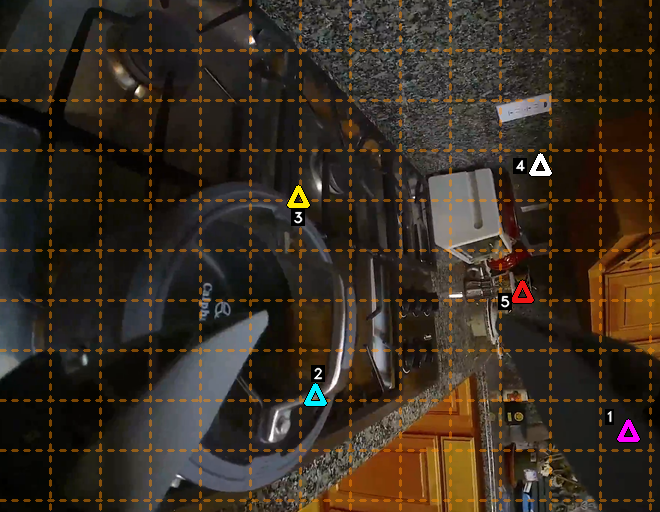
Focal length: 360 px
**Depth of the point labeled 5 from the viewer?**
Roughly 179.8 centimetres from the viewpoint.

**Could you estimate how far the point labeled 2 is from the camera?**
It's 16.3 centimetres away.

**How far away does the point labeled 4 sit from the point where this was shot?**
Roughly 93.8 centimetres.

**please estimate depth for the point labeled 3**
Somewhere near 40.6 centimetres.

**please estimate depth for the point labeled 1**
5.3 centimetres, roughly.

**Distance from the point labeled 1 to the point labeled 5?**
Somewhere around 200.5 centimetres.

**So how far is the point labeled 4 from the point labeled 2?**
I get 104.3 centimetres.

